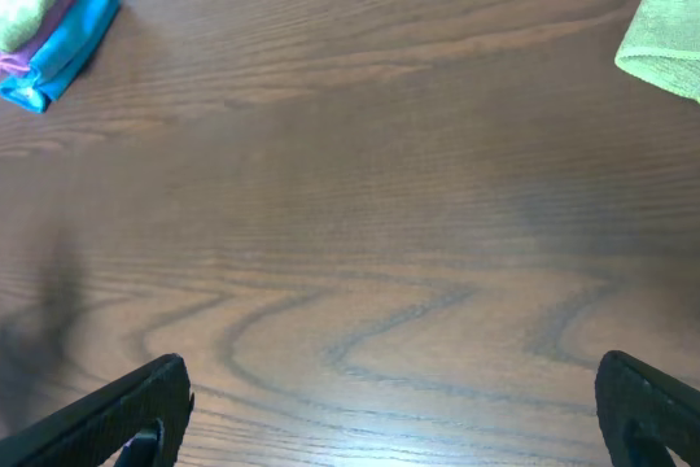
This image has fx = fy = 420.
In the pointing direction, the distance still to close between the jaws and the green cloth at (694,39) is 9 inches.
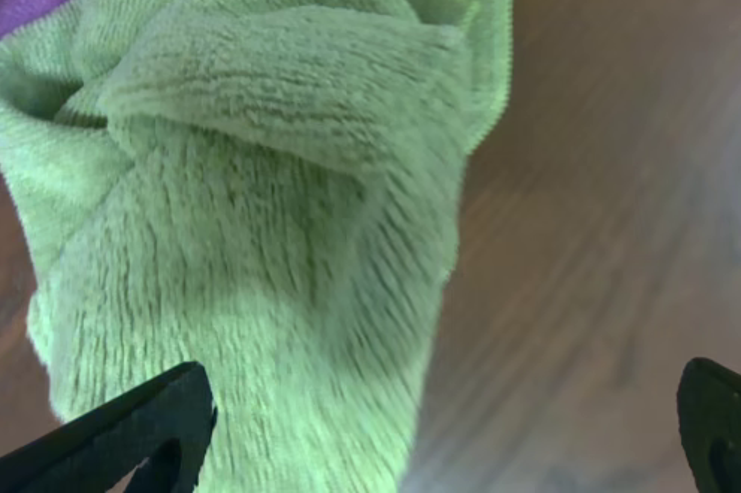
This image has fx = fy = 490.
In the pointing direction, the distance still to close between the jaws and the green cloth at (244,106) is 2 inches.
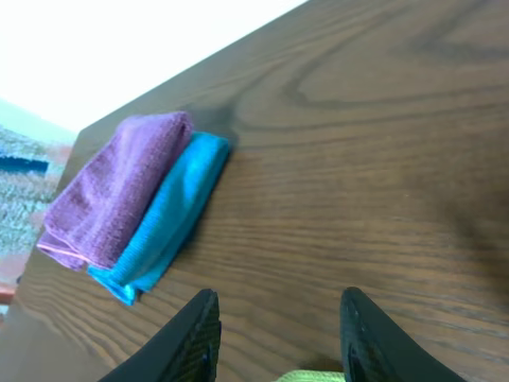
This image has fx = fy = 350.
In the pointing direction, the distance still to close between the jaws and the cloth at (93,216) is 7 inches.
